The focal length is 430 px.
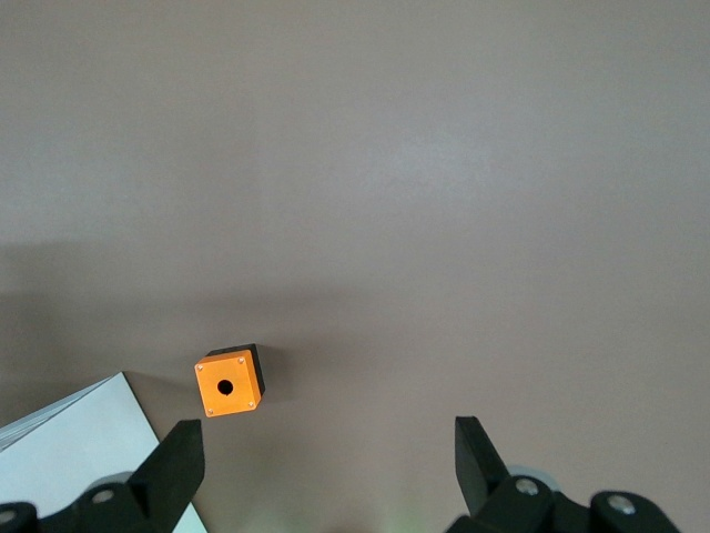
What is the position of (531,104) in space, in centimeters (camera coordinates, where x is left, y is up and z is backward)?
(-24.3, 22.8, -59.5)

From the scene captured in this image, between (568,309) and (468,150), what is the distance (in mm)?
276

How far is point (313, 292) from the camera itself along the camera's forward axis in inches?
25.01

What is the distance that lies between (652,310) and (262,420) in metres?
0.61

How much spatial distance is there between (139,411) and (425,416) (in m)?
0.44

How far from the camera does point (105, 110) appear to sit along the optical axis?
608 millimetres

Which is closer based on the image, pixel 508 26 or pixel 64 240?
pixel 508 26

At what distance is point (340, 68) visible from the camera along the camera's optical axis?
594mm

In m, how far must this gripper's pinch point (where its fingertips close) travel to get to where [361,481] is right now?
0.58

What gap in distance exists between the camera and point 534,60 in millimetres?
588

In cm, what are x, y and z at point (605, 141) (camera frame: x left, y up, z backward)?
(-34.9, 17.8, -60.0)

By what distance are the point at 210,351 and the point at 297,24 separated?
48.6cm

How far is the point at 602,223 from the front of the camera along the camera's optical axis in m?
0.61

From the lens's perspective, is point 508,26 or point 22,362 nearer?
point 508,26

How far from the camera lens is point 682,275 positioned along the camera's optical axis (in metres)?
0.62

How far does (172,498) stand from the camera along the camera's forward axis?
124 millimetres

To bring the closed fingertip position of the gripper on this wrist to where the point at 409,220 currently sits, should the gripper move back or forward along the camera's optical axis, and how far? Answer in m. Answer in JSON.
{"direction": "forward", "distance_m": 0.455}

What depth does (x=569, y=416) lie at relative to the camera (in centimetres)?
65.2

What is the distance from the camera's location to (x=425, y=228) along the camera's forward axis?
62.0 cm

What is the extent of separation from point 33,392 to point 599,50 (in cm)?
97.4

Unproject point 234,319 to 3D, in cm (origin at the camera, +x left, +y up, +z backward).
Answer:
(18.4, -7.6, -64.3)

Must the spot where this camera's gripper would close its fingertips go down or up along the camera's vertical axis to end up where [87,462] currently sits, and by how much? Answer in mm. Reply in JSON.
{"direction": "down", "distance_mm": 175}

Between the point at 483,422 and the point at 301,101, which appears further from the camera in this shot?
the point at 483,422

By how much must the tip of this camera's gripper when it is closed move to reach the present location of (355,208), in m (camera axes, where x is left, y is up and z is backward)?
(-0.008, 0.146, -0.455)

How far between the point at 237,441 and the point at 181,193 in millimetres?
387
